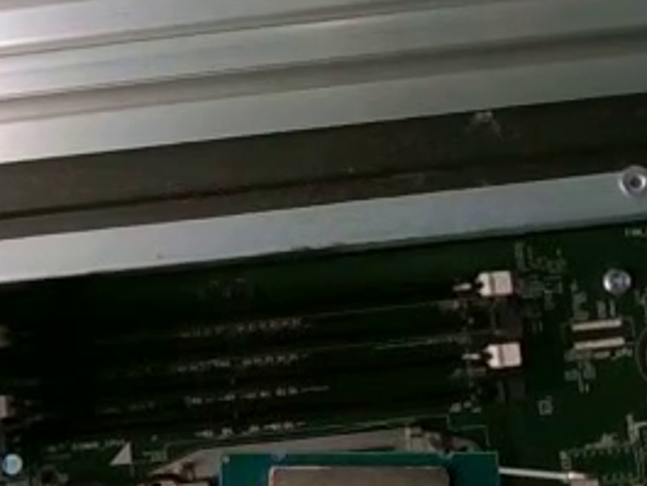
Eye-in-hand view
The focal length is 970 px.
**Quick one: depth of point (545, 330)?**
0.296 m.

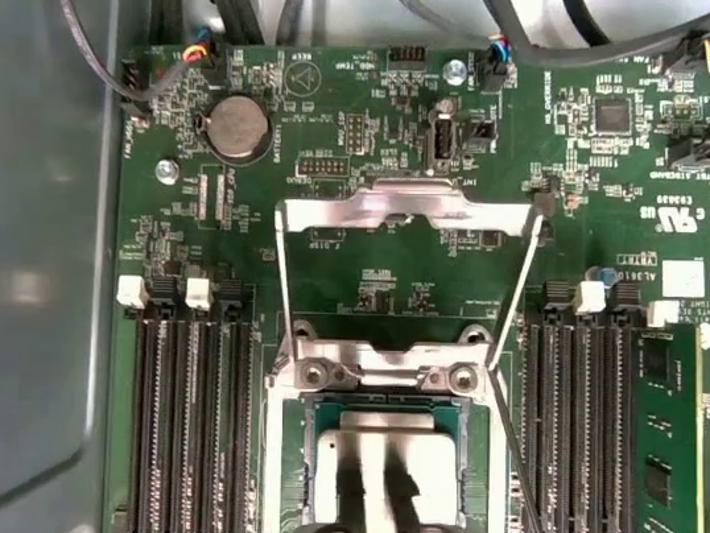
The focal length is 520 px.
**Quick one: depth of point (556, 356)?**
0.166 m.

